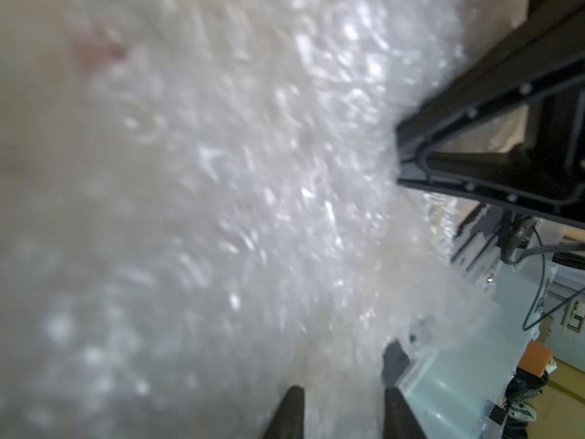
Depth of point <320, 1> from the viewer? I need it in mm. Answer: Around 70 millimeters
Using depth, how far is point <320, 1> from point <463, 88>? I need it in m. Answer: Around 0.052 meters
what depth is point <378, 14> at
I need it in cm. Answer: Around 8.0 centimeters
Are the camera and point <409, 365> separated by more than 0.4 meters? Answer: No
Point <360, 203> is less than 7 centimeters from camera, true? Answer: No
